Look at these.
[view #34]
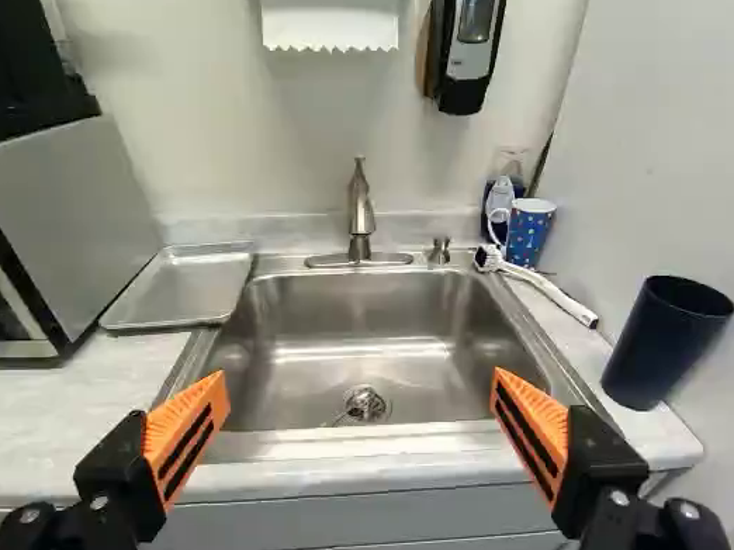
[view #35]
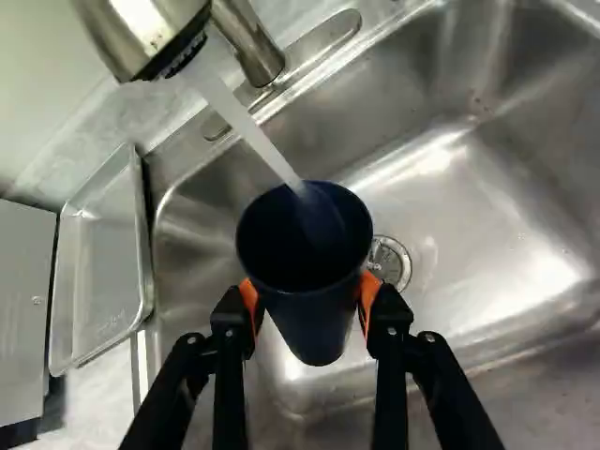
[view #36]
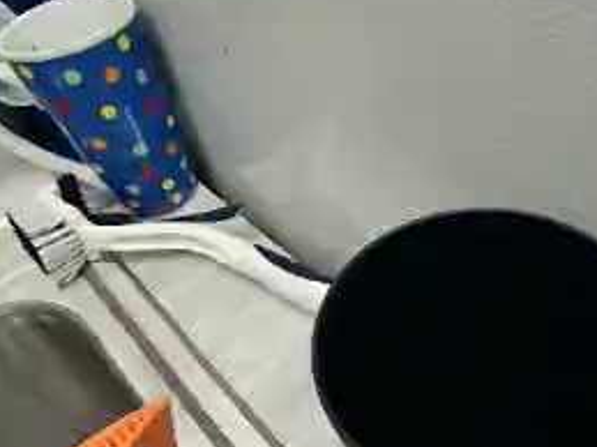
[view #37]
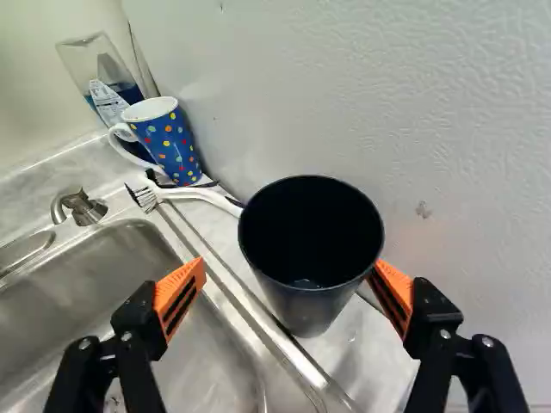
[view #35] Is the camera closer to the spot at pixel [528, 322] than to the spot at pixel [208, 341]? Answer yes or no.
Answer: no
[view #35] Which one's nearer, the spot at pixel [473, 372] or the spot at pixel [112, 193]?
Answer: the spot at pixel [473, 372]
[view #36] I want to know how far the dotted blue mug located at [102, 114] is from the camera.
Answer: 39.4 centimeters
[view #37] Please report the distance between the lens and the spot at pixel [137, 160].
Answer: 38.3 centimeters
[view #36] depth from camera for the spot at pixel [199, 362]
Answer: 35.1 centimeters
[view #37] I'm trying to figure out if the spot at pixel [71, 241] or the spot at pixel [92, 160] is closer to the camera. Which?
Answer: the spot at pixel [71, 241]
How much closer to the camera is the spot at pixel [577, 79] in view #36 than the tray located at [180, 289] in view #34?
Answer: 57.0 centimeters
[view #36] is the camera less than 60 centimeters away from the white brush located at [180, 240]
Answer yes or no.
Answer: yes
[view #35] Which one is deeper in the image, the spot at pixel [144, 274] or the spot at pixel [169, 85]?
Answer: the spot at pixel [169, 85]
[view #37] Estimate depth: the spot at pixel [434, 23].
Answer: 8.3 centimeters
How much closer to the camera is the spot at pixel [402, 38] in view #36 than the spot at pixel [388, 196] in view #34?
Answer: 66.6 centimeters
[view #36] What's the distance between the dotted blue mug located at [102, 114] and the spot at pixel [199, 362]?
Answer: 17.5 centimeters
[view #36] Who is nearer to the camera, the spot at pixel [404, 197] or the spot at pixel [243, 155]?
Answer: the spot at pixel [404, 197]
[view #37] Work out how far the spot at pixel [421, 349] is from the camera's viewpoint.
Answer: 10.8 centimeters
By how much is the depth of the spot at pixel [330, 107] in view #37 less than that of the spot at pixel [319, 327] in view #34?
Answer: 67.9 centimeters
